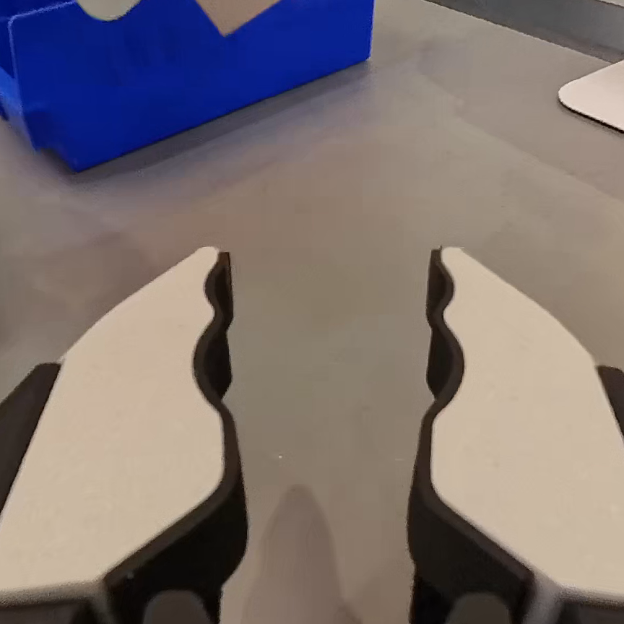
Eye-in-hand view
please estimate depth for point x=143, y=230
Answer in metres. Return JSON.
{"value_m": 0.341}
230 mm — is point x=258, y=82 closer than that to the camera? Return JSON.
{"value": false}
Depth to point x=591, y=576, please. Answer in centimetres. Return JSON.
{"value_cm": 6.2}
